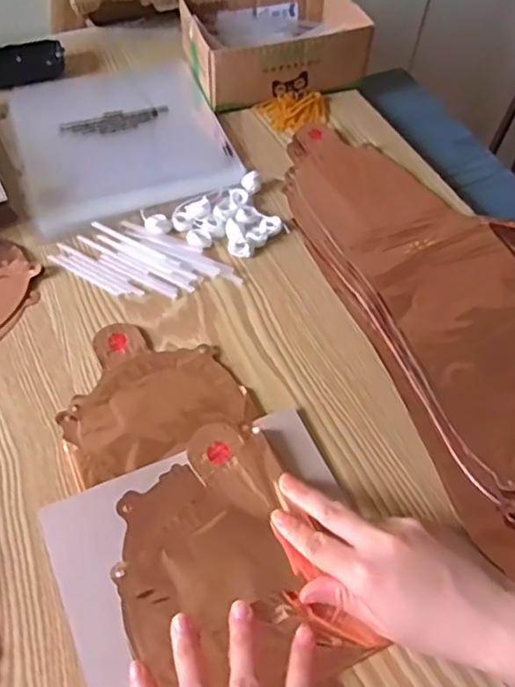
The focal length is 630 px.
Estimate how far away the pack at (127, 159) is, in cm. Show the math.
Edges: (21, 178), (218, 120)
True span ~ 21.3 cm
Span in pixels = sqrt((218 - 21)**2 + (178 - 120)**2) = 205 px
Depth = focal length * true span / span in pixels = 630 * 21.3 / 205 = 65.5 cm
